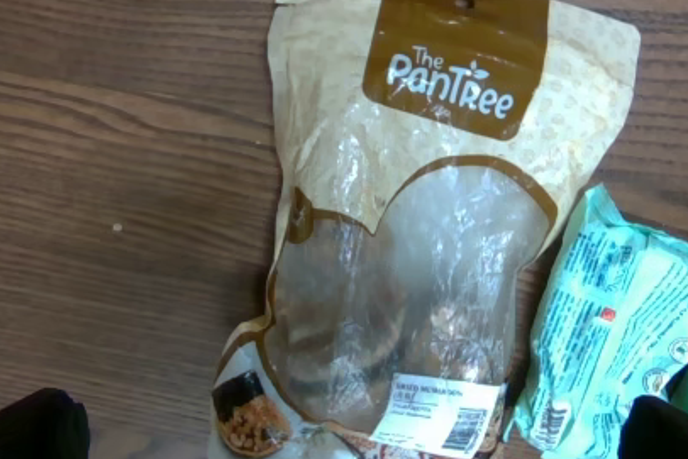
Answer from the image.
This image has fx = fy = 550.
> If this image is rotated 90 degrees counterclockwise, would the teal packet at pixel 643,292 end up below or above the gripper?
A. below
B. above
B.
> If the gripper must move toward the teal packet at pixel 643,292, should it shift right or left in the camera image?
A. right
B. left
A.
